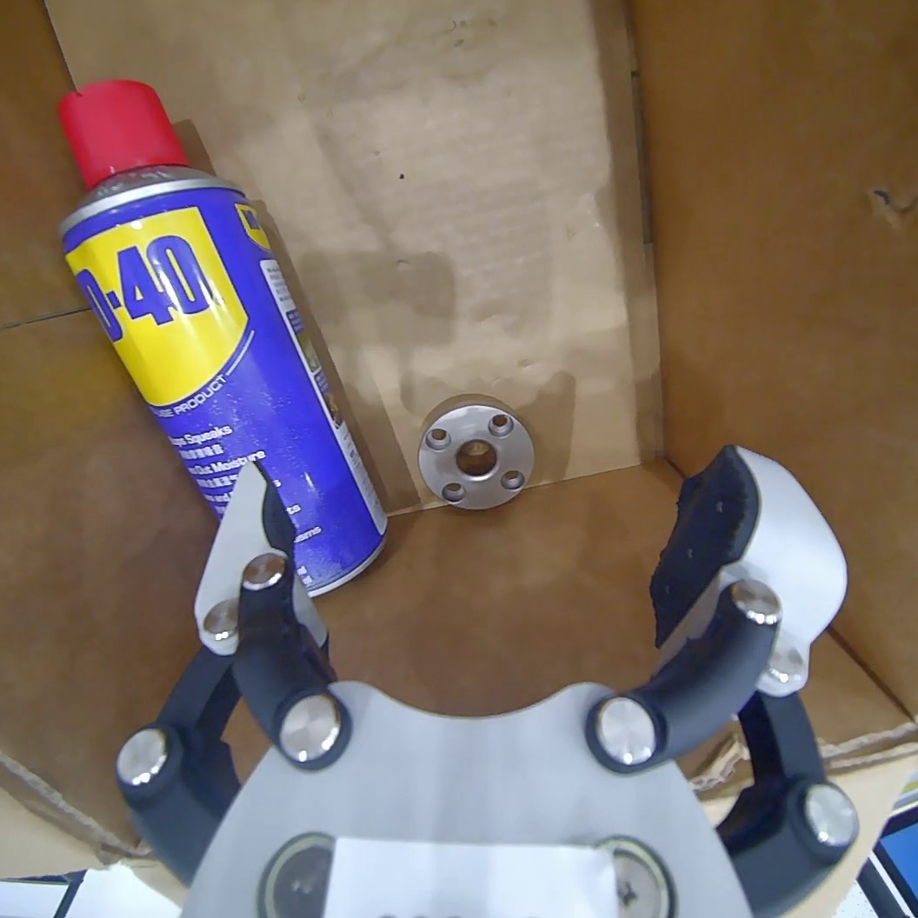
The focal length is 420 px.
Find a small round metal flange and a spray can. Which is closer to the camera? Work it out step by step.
Small round metal flange: at (475, 462), depth ≈ 20.5 cm
Spray can: at (215, 348), depth ≈ 13.7 cm
Comparison: 13.7 < 20.5
Answer: spray can
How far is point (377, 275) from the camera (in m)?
0.183
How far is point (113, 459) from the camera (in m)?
0.144
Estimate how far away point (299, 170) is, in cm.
16.4
